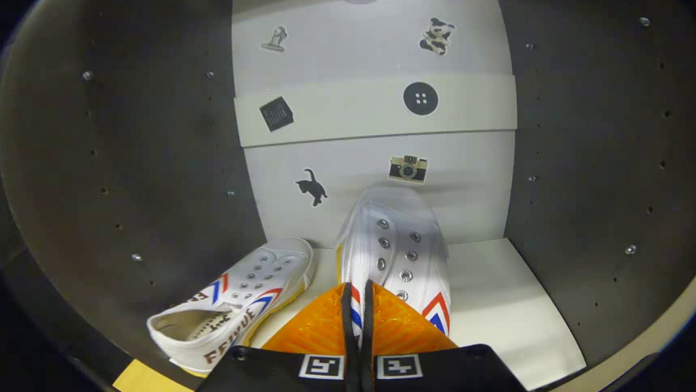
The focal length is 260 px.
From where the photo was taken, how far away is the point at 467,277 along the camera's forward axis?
0.24m

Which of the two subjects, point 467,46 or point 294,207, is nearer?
point 467,46

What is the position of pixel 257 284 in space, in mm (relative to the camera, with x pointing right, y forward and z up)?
(-88, 232, -98)

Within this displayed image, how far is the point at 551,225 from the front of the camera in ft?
0.60

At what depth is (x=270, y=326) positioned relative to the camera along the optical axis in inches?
8.12

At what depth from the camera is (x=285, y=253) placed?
0.980 feet

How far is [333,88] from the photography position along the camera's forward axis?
26.8 centimetres

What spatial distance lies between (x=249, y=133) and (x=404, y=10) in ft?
0.82

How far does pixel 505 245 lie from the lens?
0.27 meters

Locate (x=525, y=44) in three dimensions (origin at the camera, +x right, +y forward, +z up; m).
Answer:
(0.171, 0.172, 0.167)

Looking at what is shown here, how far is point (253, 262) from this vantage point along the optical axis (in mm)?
278

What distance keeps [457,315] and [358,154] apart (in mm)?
215

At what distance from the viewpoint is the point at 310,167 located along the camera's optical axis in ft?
1.02

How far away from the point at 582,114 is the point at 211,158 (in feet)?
1.14

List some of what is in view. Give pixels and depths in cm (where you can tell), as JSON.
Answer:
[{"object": "open cabinet", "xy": [114, 141]}, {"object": "cabinet floor", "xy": [518, 303], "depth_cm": 18.2}, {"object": "white shoe", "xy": [396, 243]}, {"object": "back wall", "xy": [372, 38], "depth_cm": 23.7}]

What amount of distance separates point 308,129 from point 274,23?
0.537 feet

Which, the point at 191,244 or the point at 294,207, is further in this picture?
the point at 294,207

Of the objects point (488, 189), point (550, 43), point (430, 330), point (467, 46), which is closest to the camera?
point (430, 330)
